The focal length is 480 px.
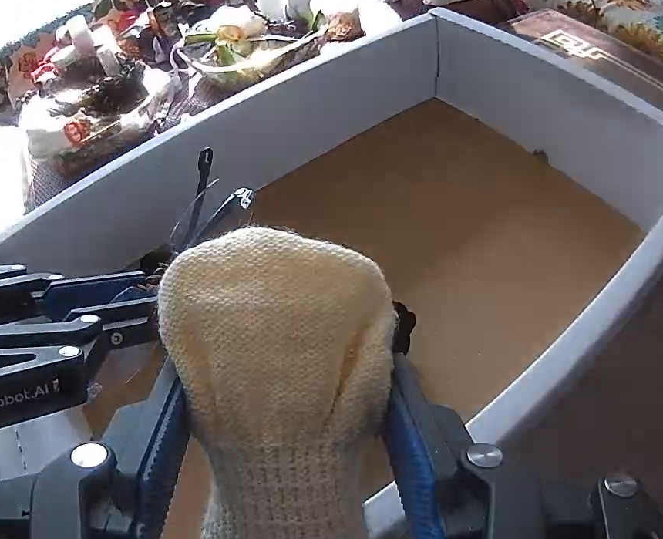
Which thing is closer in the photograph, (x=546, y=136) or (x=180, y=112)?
(x=546, y=136)

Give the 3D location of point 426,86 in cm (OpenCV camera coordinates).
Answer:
(10.3, -18.9, 46.7)

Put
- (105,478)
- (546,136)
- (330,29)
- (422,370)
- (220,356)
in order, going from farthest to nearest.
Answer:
(330,29) > (546,136) > (422,370) > (220,356) > (105,478)

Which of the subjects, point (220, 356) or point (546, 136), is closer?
point (220, 356)

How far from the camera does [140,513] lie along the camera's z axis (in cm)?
7.1

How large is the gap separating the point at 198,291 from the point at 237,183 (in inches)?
12.33

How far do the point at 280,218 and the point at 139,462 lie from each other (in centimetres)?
33.1

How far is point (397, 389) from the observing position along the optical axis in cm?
10.8

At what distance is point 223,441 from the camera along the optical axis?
102mm

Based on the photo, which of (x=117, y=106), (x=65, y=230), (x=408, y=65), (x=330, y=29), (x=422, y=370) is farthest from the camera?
(x=330, y=29)

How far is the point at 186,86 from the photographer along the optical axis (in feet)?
2.405

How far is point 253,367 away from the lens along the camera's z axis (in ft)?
0.337

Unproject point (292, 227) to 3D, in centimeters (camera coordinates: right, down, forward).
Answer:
(-3.2, -3.4, 39.2)

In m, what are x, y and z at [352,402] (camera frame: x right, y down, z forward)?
(0.005, 0.030, 0.105)

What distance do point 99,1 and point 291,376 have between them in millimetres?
1236

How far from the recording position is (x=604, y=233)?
0.345m

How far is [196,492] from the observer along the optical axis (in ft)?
0.873

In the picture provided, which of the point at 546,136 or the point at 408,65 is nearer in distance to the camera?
the point at 546,136

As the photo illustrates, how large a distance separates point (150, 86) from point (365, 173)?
439 millimetres

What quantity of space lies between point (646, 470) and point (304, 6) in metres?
0.769

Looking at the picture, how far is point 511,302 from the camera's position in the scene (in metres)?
0.321

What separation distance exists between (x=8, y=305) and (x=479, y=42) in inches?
16.57

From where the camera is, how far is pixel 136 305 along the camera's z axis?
0.181m
